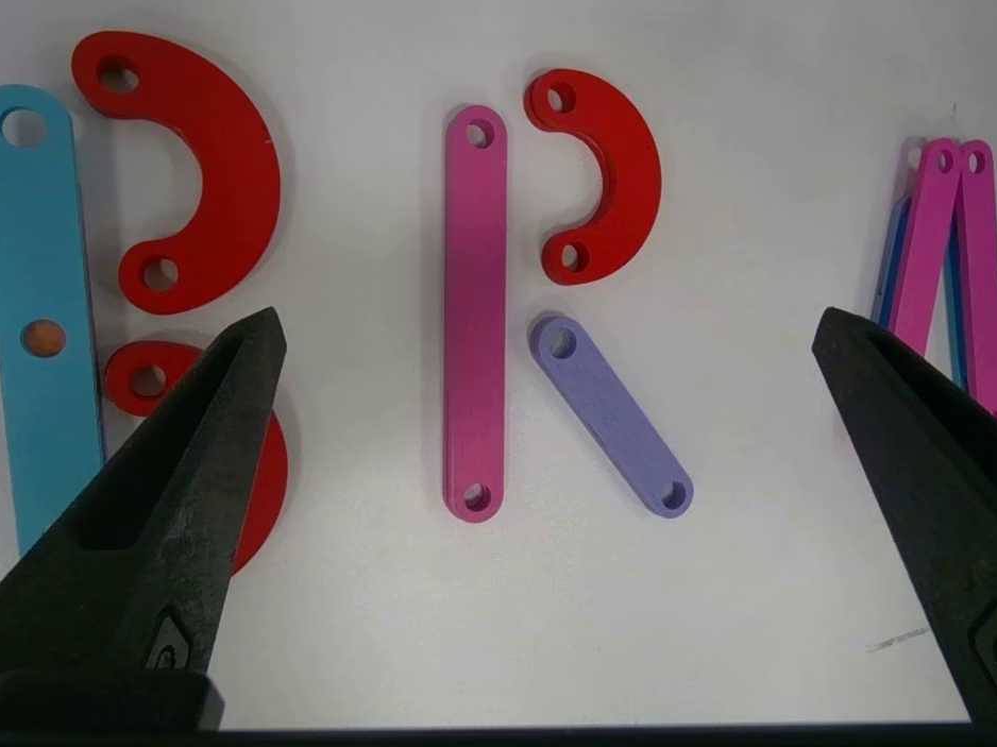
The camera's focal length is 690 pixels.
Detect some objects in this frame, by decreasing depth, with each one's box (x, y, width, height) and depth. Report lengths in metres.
1. light blue bar: [944, 219, 25, 174], 0.294 m
2. magenta bar: [891, 138, 70, 217], 0.275 m
3. red curved piece: [524, 69, 137, 216], 0.223 m
4. magenta bar: [443, 105, 65, 418], 0.211 m
5. red curved piece: [105, 341, 183, 233], 0.194 m
6. red curved piece: [71, 31, 211, 284], 0.180 m

